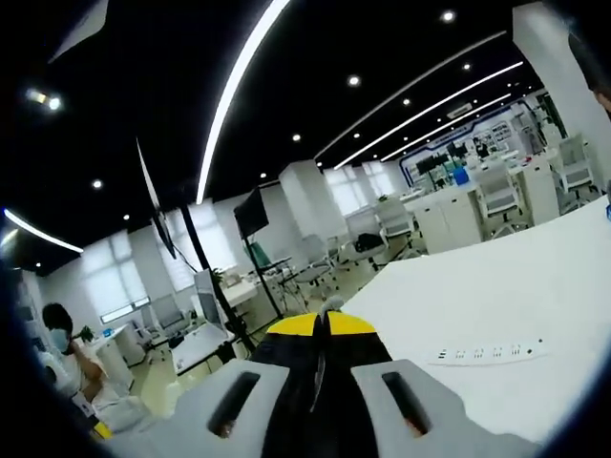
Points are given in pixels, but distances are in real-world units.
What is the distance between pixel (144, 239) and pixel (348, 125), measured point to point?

I get 5.28 m.

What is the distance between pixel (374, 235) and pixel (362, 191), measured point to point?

I get 3.29 m.

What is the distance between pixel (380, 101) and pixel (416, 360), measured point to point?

I get 4.07 m.

